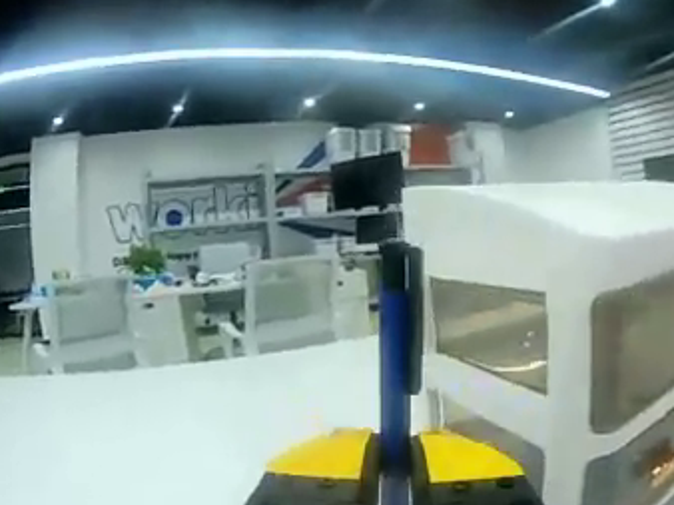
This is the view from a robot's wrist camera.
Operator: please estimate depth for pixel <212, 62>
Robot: The camera is 3660 mm from pixel <212, 62>.
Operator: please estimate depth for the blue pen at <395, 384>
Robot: The camera is 104 mm from the blue pen at <395, 384>.
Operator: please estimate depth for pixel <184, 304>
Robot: The camera is 2471 mm from pixel <184, 304>.
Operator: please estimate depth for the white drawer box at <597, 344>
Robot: The camera is 127 mm from the white drawer box at <597, 344>.
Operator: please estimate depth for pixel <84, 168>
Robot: The camera is 4460 mm from pixel <84, 168>.
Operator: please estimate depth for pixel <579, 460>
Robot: The camera is 130 mm from pixel <579, 460>.
